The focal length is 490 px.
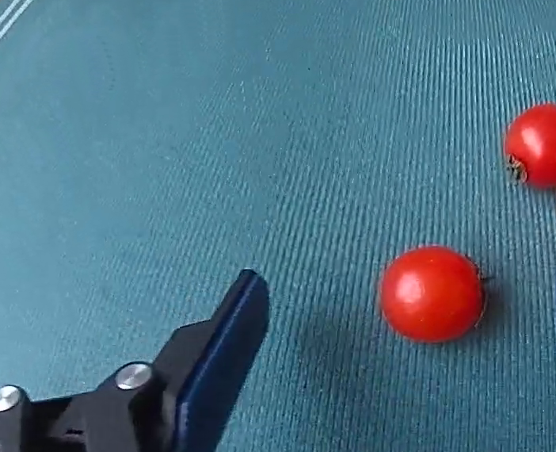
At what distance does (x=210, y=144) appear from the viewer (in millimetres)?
184

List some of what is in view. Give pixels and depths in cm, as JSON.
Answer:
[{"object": "red tomato", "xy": [432, 293], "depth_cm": 11.8}]

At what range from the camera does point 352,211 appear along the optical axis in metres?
0.159

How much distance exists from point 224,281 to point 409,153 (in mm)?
78

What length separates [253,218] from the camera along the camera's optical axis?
0.163 metres

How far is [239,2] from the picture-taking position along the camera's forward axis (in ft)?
0.780

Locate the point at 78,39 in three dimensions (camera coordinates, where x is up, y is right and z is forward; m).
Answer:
(0.096, -0.117, 0.243)

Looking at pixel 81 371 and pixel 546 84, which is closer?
pixel 81 371

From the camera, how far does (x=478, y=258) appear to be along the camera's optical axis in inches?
5.56

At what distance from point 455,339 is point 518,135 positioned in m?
0.069

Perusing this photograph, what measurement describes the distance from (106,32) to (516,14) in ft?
0.714

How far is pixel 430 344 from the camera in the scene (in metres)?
0.130

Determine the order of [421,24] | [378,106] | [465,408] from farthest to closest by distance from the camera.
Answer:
[421,24] > [378,106] > [465,408]

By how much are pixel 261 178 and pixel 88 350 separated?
0.084 m

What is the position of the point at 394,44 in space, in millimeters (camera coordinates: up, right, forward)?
(80, 50, 201)

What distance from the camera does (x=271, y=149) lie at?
178 millimetres

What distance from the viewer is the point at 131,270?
0.526ft

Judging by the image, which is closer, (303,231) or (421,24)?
(303,231)
